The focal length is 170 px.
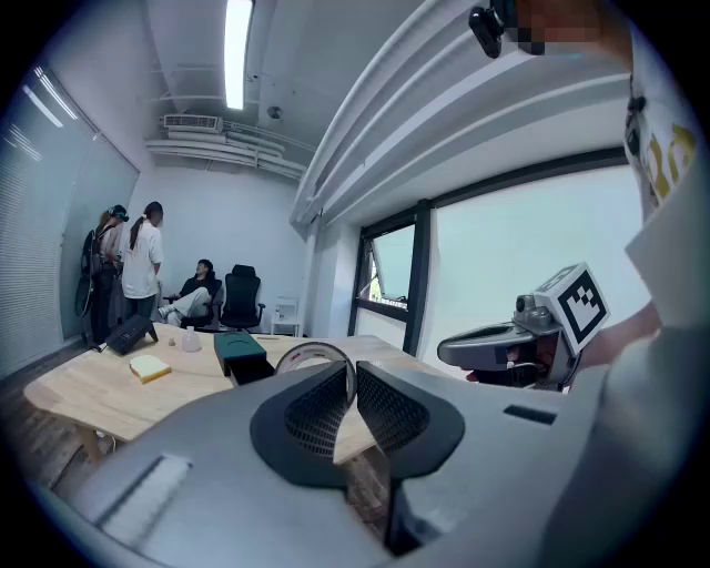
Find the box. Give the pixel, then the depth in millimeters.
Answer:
(239, 352), 477 millimeters

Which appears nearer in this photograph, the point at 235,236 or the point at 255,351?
the point at 255,351

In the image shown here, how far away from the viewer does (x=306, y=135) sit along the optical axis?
6.345ft

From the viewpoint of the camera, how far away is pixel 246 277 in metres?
2.251

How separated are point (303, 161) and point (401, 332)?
2857mm

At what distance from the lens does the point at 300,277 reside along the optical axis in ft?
9.179

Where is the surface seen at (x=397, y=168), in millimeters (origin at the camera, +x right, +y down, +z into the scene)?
(335, -869, 1112)

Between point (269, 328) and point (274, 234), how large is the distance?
5.149ft

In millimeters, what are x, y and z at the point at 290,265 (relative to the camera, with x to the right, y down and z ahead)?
(-1068, -272, 2706)

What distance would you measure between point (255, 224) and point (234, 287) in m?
1.050

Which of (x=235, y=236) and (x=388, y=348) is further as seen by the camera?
(x=235, y=236)

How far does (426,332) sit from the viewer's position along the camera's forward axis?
1.161 m

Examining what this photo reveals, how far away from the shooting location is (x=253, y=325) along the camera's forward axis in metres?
1.967

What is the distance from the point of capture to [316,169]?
1.248 metres

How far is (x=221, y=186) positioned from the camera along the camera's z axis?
80.98 inches

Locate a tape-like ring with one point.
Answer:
[316,352]

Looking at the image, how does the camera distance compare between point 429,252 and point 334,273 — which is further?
point 334,273

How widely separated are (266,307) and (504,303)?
2892 mm

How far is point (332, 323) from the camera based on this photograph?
1898mm
